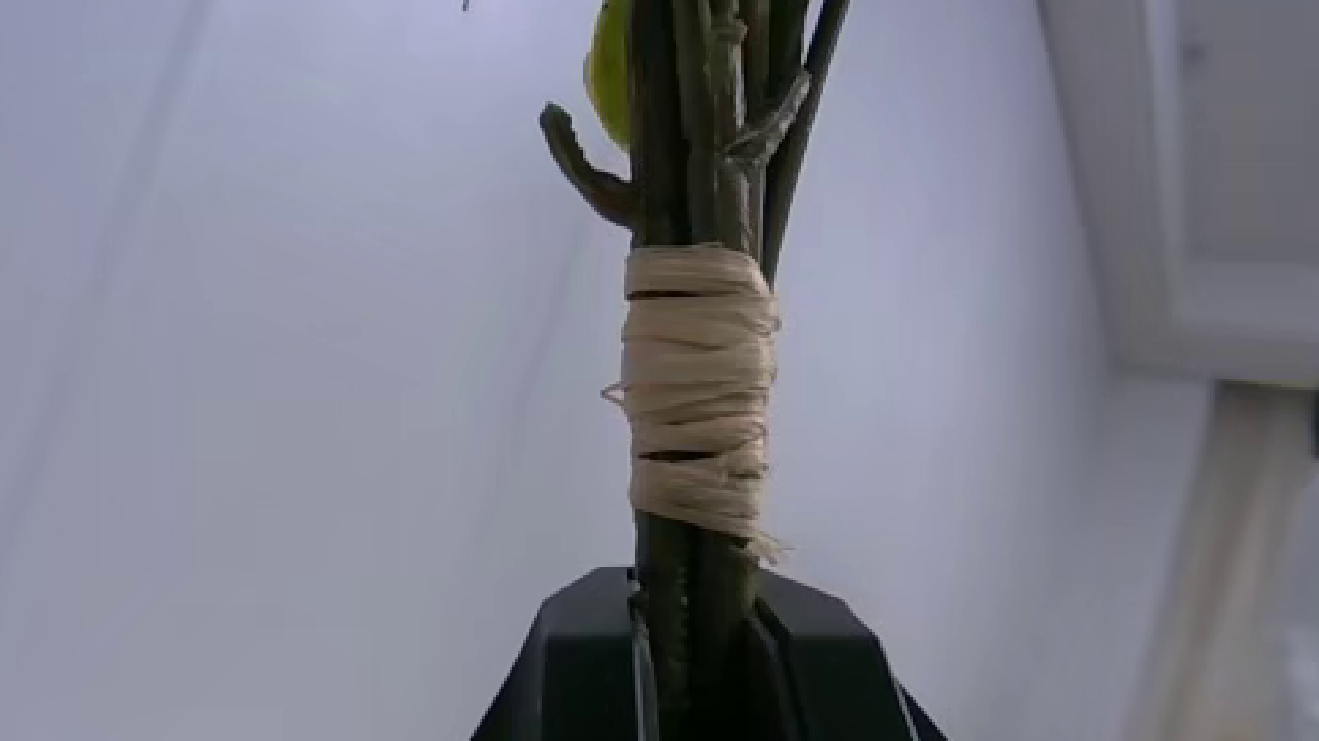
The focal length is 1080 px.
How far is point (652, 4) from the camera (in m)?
0.09
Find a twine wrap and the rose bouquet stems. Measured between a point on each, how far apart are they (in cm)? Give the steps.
Twine wrap: pixel (699, 385), depth ≈ 8.7 cm
Rose bouquet stems: pixel (693, 698), depth ≈ 8.5 cm
Difference in the image plane ≈ 2.5 cm
Depth difference = 8.7 − 8.5 = 0.2 cm
Straight-line distance = √(difference in the image plane² + depth difference²) = √(2.5² + 0.2²) = 2.5 cm
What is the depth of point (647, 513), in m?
0.09
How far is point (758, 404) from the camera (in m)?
0.09
